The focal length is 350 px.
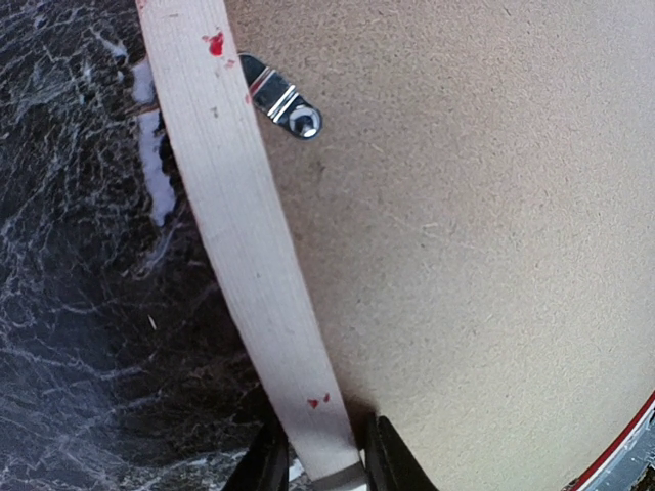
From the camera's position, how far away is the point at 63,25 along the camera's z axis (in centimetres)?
5.6

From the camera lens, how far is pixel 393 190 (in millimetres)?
76

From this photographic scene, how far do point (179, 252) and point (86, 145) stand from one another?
3.4 cm

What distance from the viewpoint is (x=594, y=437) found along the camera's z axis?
15.3 centimetres

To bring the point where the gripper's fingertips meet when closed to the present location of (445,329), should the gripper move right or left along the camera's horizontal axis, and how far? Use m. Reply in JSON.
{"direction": "right", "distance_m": 0.032}

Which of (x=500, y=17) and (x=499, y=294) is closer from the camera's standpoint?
(x=500, y=17)

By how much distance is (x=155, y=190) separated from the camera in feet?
0.238

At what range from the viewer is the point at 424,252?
0.269ft

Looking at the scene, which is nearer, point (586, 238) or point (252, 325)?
point (252, 325)

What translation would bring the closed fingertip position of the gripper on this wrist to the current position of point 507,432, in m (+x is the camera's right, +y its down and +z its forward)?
(0.072, 0.019, 0.020)

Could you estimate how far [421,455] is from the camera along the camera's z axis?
104mm

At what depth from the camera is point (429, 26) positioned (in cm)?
6.8

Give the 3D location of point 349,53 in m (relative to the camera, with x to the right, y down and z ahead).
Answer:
(0.007, -0.041, 0.067)

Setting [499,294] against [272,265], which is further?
[499,294]

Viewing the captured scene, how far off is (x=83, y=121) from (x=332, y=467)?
111 mm

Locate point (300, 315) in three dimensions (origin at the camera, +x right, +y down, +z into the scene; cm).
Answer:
(-0.4, 1.4, 7.1)

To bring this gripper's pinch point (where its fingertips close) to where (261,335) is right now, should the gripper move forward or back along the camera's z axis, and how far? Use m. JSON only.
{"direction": "back", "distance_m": 0.023}

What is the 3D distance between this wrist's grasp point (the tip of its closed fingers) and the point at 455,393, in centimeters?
4.1

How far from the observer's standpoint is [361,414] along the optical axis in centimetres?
9.0

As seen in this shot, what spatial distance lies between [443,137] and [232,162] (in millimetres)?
48

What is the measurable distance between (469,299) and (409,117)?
0.050m

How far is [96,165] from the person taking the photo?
67 millimetres

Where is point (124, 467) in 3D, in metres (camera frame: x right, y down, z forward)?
(-0.061, 0.070, 0.084)

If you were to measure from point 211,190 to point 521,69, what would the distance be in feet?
0.278

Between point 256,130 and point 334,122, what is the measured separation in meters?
0.017
